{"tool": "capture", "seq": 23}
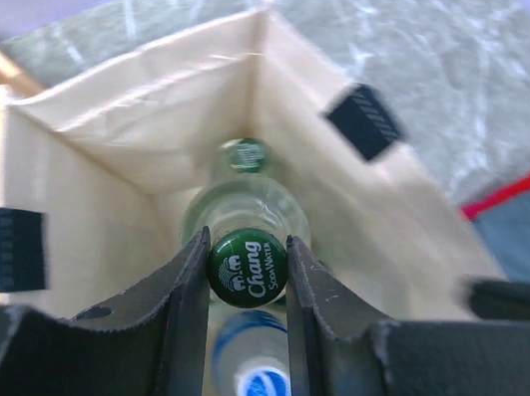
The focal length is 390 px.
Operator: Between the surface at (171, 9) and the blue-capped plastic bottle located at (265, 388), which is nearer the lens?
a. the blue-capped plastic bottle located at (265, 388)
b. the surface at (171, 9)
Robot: a
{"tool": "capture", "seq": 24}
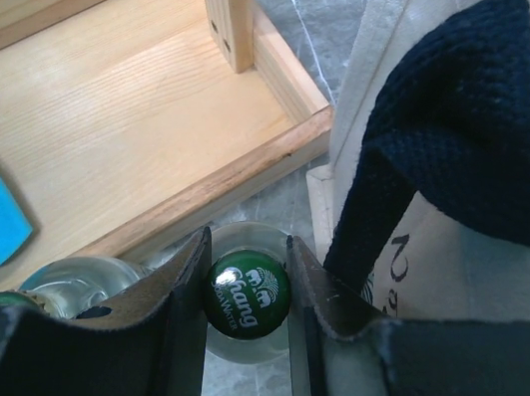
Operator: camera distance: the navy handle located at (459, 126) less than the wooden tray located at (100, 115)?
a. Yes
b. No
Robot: a
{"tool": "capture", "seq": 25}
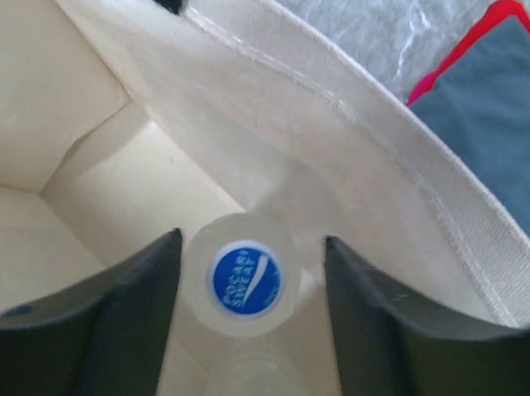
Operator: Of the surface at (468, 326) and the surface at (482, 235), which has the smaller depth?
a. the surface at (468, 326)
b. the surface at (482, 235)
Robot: a
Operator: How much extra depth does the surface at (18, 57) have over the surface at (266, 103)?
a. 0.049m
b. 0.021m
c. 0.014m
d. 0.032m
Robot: a
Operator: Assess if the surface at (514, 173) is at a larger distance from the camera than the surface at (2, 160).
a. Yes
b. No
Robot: a
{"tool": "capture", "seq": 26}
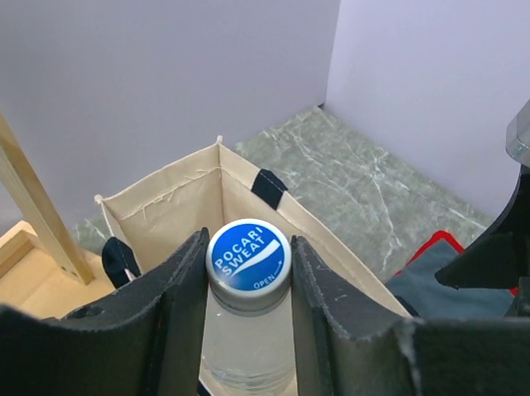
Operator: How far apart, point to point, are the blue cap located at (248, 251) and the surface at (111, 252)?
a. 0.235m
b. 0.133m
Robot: a
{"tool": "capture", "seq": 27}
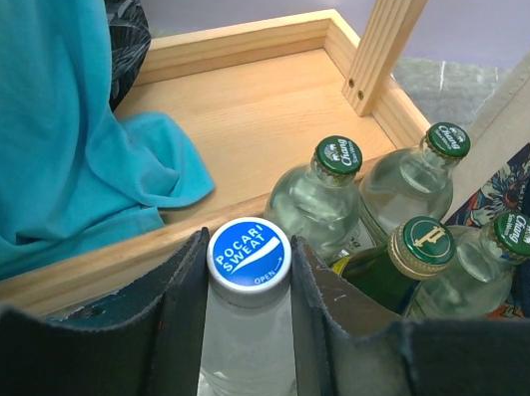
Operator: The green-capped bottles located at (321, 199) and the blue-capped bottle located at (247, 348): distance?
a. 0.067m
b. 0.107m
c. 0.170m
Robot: b
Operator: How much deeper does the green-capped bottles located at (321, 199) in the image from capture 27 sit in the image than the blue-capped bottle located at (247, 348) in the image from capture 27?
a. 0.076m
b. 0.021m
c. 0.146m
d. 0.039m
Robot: a
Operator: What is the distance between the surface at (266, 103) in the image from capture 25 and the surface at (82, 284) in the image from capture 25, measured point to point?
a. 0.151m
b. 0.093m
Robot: b
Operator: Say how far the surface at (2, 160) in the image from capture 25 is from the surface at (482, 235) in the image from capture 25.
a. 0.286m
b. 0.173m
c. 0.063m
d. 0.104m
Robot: a
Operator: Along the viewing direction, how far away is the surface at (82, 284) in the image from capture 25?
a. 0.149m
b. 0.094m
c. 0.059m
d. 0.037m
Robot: b
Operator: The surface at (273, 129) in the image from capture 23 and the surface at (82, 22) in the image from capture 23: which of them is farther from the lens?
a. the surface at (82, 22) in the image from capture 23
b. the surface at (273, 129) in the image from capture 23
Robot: a
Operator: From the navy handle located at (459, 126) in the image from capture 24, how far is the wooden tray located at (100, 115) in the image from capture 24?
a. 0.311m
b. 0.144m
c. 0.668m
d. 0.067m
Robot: a
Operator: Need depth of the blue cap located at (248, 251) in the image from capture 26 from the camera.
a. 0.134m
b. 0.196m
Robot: a
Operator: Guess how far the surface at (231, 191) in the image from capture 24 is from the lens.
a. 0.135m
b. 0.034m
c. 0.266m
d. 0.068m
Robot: c
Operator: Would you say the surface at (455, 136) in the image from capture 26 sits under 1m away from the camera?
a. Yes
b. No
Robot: a
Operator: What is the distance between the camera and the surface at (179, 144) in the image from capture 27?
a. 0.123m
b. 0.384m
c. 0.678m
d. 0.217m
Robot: b
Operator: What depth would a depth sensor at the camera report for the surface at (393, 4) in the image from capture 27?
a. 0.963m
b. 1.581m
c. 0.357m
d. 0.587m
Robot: c
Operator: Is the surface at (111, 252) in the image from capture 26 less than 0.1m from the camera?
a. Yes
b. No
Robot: b
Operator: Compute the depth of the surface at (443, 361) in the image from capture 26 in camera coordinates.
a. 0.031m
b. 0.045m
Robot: a
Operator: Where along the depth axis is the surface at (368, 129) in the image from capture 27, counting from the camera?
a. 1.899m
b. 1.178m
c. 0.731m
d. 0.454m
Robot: d
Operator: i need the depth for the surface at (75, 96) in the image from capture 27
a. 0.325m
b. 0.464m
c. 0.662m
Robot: a
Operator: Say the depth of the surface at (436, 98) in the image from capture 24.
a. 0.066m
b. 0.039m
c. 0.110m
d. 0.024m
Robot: a
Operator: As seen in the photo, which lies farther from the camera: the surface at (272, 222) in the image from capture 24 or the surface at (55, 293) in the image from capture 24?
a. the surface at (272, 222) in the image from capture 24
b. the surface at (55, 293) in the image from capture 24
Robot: a
